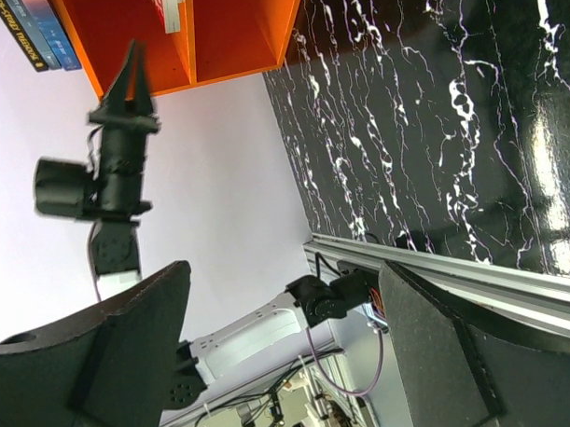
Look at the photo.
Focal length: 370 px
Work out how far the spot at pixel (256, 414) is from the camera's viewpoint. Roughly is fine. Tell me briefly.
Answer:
95 cm.
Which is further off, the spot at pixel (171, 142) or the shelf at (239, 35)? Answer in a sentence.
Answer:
The more distant is the spot at pixel (171, 142).
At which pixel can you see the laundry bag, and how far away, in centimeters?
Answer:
The camera can't see the laundry bag from here.
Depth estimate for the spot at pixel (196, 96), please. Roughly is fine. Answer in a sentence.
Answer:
The depth is 89 cm.
